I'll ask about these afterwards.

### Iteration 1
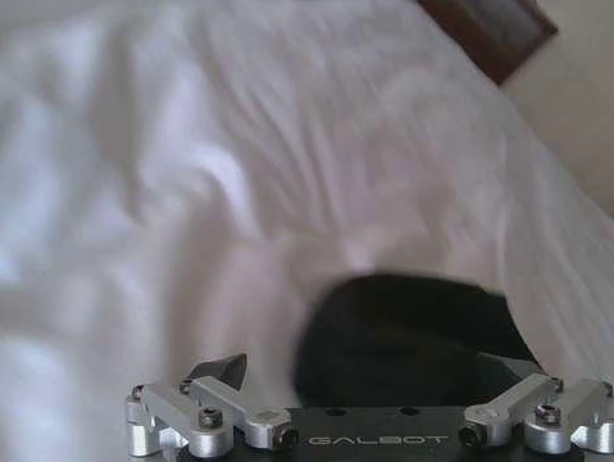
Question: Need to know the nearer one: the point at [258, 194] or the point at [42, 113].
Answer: The point at [42, 113].


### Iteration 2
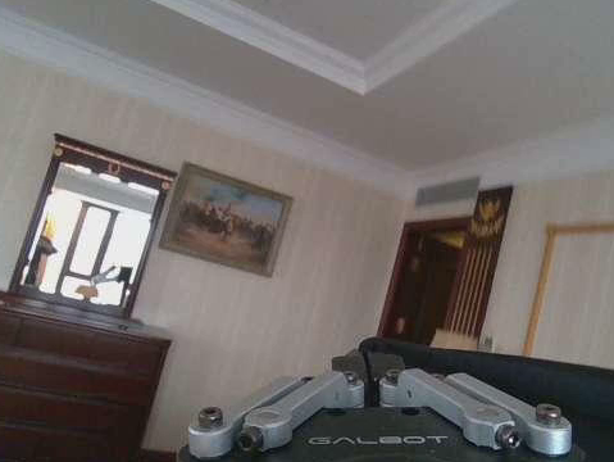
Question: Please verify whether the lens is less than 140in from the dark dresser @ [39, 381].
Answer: Yes.

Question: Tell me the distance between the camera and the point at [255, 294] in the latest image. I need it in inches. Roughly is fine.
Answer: About 142in.


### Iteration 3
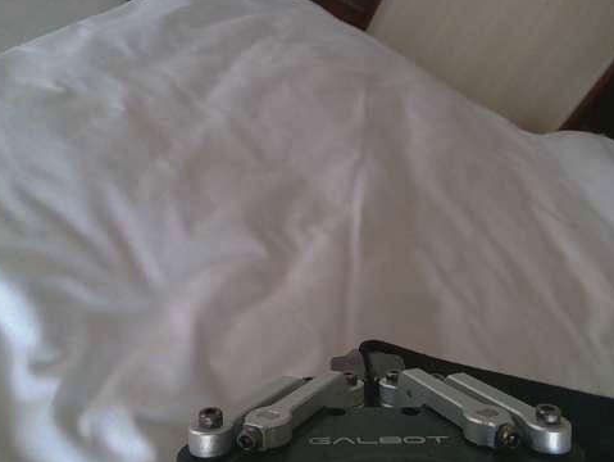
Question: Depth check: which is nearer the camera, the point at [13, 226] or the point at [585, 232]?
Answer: The point at [13, 226].

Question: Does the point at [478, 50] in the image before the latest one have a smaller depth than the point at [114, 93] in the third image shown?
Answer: No.


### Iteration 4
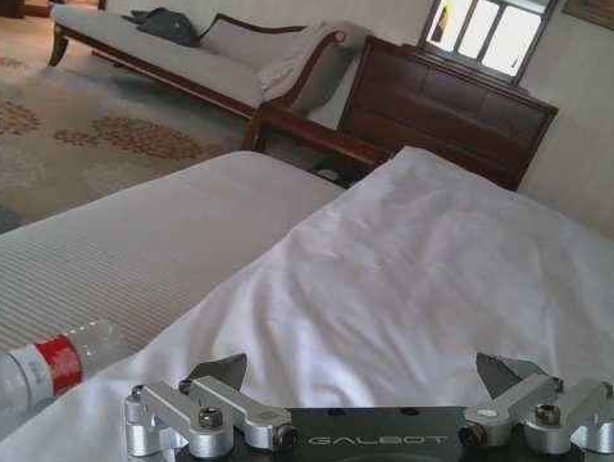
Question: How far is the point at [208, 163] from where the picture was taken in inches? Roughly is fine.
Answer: About 57in.

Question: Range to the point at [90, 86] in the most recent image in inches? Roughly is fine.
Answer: About 129in.

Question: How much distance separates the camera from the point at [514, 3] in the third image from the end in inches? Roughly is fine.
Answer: About 71in.

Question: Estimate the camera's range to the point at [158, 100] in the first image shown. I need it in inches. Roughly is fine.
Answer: About 13in.

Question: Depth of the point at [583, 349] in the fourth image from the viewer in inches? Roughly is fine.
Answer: About 28in.

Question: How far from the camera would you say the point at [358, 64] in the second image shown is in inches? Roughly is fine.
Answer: About 110in.

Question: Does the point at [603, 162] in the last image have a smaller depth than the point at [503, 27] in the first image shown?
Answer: No.

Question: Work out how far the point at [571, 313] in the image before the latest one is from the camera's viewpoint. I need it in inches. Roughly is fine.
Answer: About 25in.

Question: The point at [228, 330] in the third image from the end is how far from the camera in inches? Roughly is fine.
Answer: About 139in.

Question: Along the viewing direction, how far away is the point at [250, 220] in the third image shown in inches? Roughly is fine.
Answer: About 19in.

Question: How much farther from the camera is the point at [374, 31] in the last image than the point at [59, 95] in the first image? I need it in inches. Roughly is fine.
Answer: 123in.

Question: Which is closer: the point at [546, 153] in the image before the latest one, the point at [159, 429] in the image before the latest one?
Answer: The point at [159, 429] in the image before the latest one.

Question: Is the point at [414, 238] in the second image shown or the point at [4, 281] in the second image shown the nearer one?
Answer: The point at [4, 281] in the second image shown.

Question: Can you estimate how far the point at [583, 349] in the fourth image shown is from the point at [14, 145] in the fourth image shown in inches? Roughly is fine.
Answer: About 88in.

